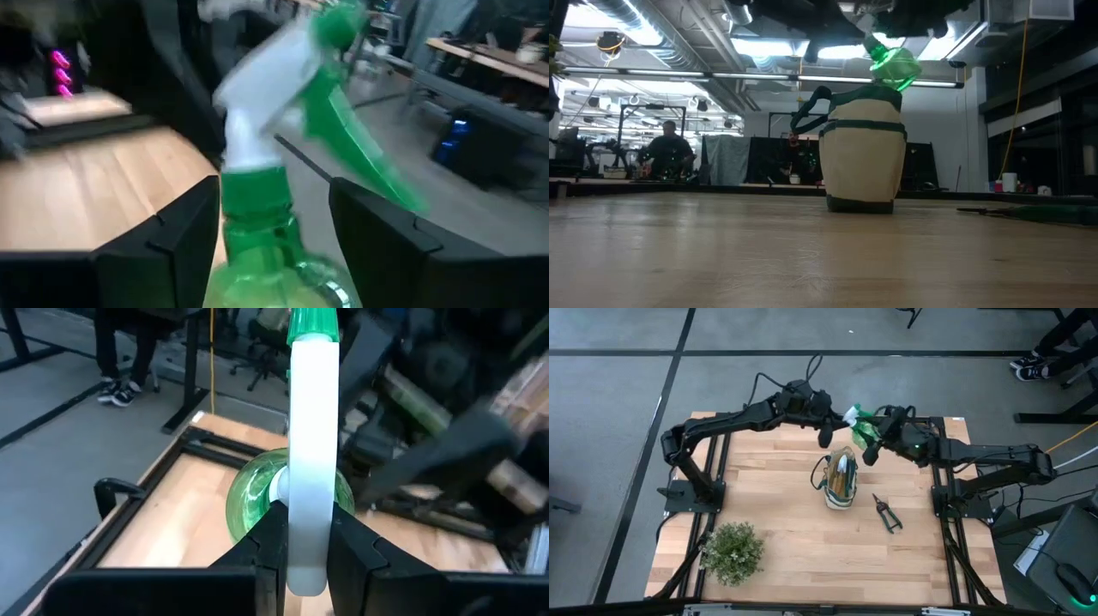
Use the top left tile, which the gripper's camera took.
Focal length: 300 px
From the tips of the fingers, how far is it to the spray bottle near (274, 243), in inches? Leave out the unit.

1.0

